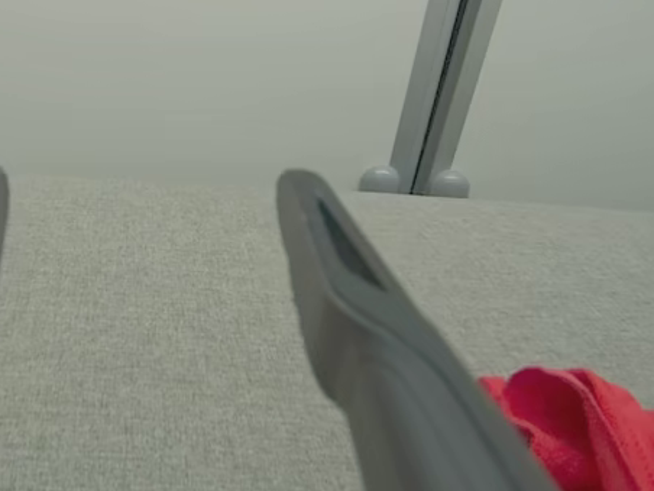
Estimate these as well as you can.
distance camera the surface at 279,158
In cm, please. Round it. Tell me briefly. About 73cm.
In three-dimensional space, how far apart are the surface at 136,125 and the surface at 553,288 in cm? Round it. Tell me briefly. About 44cm apart.
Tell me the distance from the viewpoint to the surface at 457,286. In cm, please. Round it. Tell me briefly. About 36cm.
